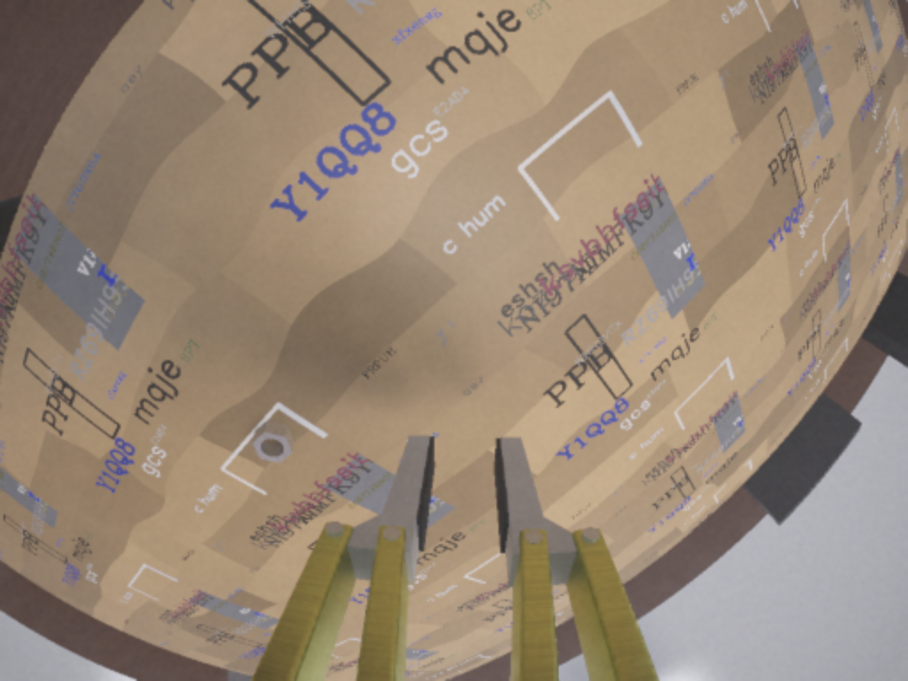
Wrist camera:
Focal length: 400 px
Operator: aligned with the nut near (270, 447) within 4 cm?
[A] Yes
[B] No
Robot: B
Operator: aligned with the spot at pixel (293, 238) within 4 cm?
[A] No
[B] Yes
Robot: A
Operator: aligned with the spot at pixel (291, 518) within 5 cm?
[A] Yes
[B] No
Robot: B
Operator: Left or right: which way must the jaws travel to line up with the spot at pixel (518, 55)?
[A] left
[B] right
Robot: B
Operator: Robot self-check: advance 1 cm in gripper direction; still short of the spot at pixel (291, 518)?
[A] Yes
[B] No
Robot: A
